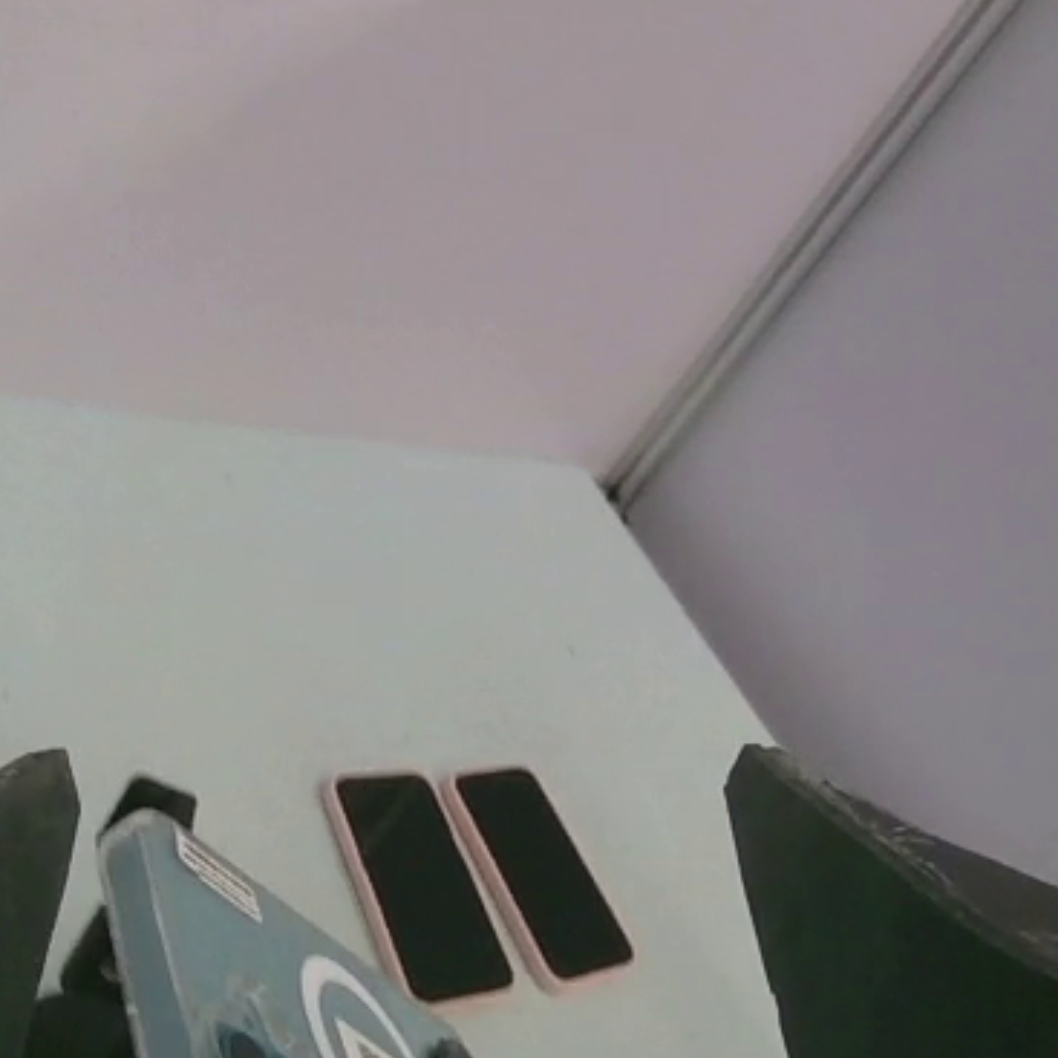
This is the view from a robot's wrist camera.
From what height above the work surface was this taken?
490 mm
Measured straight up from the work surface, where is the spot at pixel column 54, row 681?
0 mm
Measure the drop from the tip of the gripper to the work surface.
388 mm
